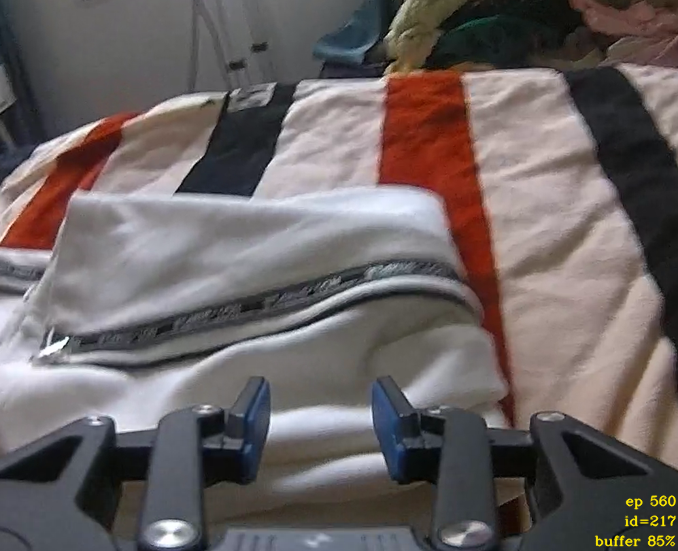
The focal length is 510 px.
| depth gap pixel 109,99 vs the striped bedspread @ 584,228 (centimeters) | 137.2 |
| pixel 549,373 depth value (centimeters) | 25.6 |
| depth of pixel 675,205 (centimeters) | 35.1 |
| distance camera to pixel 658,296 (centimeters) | 28.4 |
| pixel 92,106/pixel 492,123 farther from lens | pixel 92,106 |
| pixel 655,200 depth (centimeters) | 36.0 |
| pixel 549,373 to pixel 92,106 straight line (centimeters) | 196.0 |
